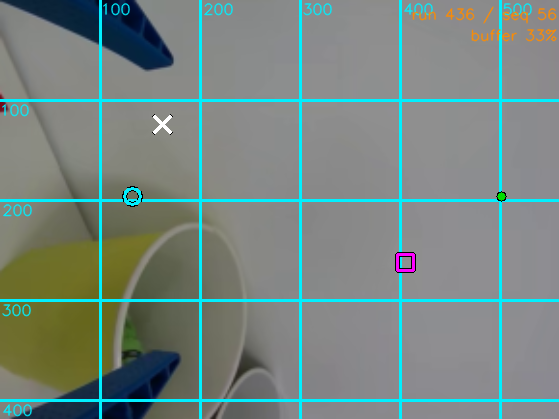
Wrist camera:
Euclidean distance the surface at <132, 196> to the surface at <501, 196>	40.7 centimeters
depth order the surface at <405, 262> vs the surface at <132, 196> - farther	The surface at <132, 196>
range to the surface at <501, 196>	33.4 centimeters
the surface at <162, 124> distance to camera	41.0 centimeters
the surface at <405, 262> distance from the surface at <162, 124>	29.8 centimeters
